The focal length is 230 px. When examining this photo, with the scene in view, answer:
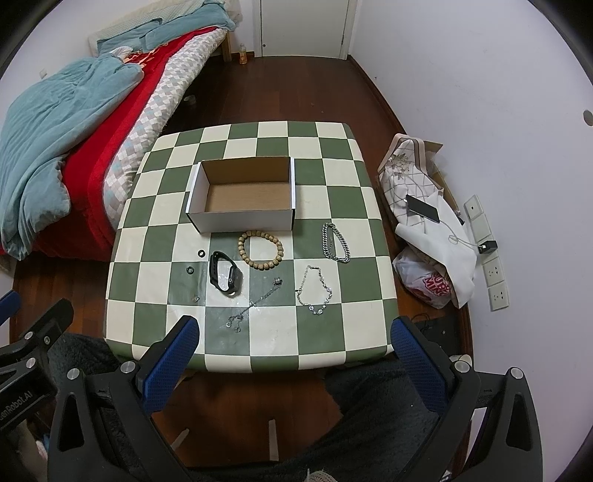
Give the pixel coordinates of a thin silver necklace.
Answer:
[315,291]

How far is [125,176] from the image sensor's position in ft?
1.507

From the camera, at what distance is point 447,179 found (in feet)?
2.728

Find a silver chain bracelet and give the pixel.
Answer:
[335, 243]

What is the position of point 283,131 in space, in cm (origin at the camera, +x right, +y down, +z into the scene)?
(-2.9, -30.9, 52.3)

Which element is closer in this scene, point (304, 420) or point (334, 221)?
point (334, 221)

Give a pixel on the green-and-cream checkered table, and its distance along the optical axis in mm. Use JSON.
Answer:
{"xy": [156, 230], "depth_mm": 403}

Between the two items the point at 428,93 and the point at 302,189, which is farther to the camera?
the point at 428,93

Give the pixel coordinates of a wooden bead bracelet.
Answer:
(260,249)

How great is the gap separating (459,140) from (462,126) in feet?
0.224

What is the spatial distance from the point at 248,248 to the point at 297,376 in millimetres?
536

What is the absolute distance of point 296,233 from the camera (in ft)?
1.359

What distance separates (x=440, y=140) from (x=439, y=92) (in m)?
0.256

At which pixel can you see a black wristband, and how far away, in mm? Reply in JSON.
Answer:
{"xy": [225, 273], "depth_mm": 380}

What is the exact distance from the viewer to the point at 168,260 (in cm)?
38.1

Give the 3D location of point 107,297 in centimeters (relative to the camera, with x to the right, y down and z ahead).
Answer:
(-38.1, 9.1, 34.1)

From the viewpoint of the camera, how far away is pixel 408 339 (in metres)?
0.089

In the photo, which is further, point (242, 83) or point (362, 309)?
point (242, 83)

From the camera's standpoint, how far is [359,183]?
46.9 cm

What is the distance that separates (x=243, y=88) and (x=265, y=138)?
51.47 inches

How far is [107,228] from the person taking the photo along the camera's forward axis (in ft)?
1.559

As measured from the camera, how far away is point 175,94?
0.655 m
